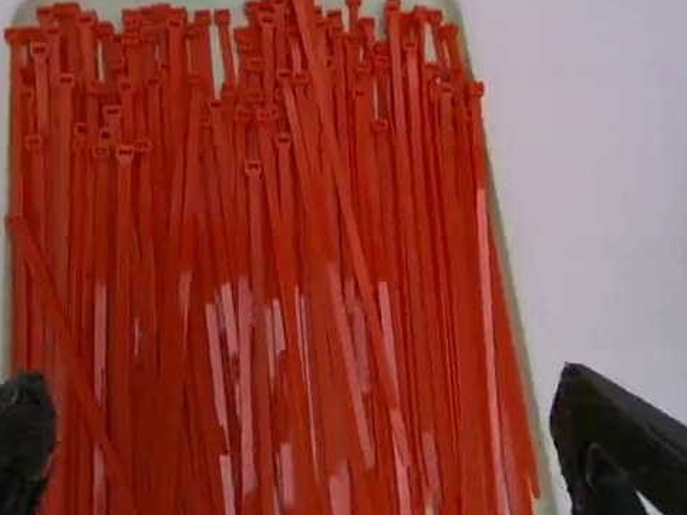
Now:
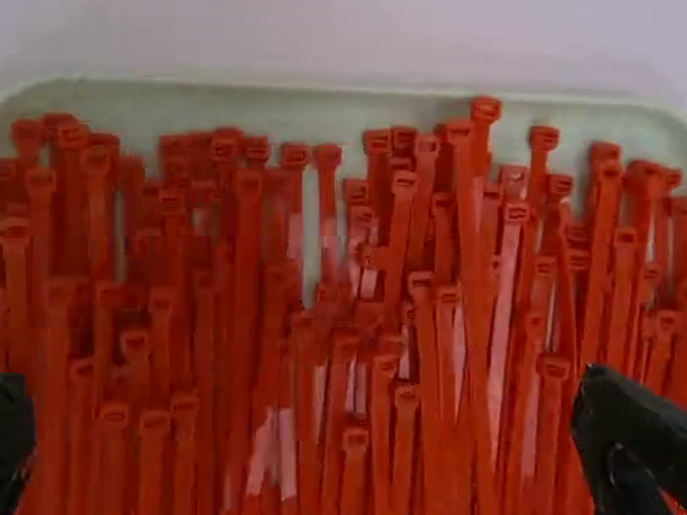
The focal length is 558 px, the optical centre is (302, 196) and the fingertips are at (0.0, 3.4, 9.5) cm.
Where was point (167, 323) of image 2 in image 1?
[131, 99]
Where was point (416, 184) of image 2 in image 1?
[273, 20]
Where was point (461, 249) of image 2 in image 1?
[306, 55]
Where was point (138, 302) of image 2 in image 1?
[113, 90]
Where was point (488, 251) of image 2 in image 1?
[323, 55]
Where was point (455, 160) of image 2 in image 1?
[295, 5]
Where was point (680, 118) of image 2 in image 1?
out of view
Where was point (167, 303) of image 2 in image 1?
[130, 88]
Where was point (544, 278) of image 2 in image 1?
[365, 75]
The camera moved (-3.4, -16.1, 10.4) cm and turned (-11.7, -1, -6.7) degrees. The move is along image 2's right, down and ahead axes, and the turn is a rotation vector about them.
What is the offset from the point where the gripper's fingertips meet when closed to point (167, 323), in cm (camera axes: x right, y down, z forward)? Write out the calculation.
Same point in image 1: (131, 99)
Lens distortion: small
Without the rotation = (131, 99) rotated by (11.7, 1, 6.7) degrees = (151, -44)
Parallax in y = -44 − 323 = -367 px
Pixels from centre = -44 − 196 = -240 px
Depth = (focal length × move down − pixels from centre × move ahead) / parallax = (558 × (-16.1) − (-240) × 10.4) / (-367) = (-8983.8 − (-2496)) / (-367) = -6487.8 / (-367) = 17.7 cm
Right of the camera = (x − centre x) × depth / focal length = (167 − 302) × 17.7 / 558 = -4.3 cm
Down from the camera = (y − centre y) × depth / focal length = (323 − 196) × 17.7 / 558 = 4.0 cm
Offset = (right, down, depth) − fingertips = (-4.3, 4.0, 17.7) − (0.0, 3.4, 9.5) = (-4.3, 0.6, 8.2) cm
Is that point where the fingertips would close? no
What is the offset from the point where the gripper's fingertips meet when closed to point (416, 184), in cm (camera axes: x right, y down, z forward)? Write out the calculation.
Same point in image 1: (273, 20)
Lens distortion: small
Without the rotation = (273, 20) rotated by (11.7, 1, 6.7) degrees = (310, -117)
Parallax in y = -117 − 184 = -301 px
Pixels from centre = -117 − 196 = -313 px
Depth = (focal length × move down − pixels from centre × move ahead) / parallax = (558 × (-16.1) − (-313) × 10.4) / (-301) = (-8983.8 − (-3255.2)) / (-301) = -5728.6 / (-301) = 19.0 cm
Right of the camera = (x − centre x) × depth / focal length = (416 − 302) × 19.0 / 558 = 3.9 cm
Down from the camera = (y − centre y) × depth / focal length = (184 − 196) × 19.0 / 558 = -0.4 cm
Offset = (right, down, depth) − fingertips = (3.9, -0.4, 19.0) − (0.0, 3.4, 9.5) = (3.9, -3.8, 9.5) cm
Is that point where the fingertips would close? no
